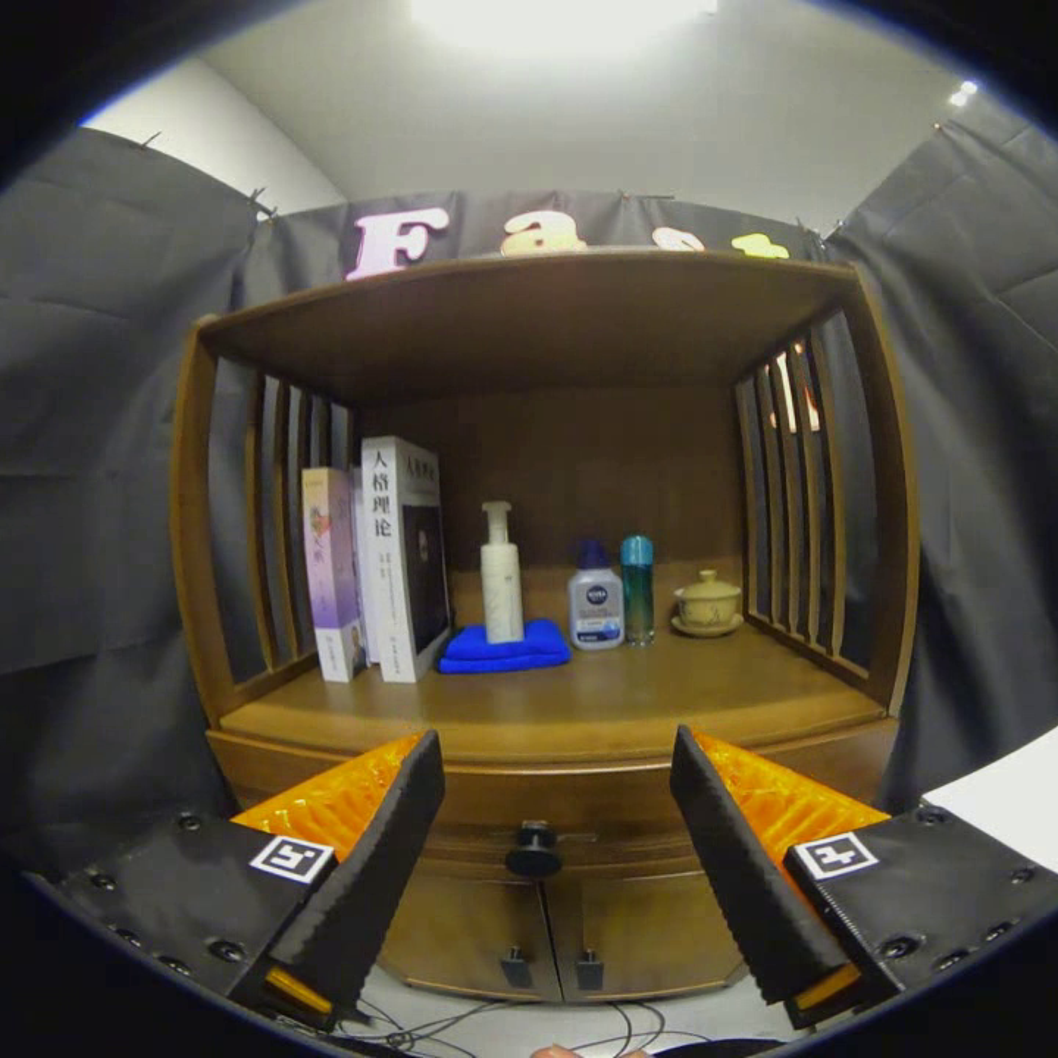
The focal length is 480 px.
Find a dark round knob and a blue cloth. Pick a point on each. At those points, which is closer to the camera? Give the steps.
Dark round knob: at (529, 857), depth ≈ 24.1 cm
Blue cloth: at (470, 656), depth ≈ 47.3 cm
Comparison: 24.1 < 47.3
Closer: dark round knob
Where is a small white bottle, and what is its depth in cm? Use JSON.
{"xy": [594, 589], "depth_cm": 52.7}
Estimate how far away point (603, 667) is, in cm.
46.9
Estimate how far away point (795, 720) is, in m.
0.299
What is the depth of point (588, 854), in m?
0.280
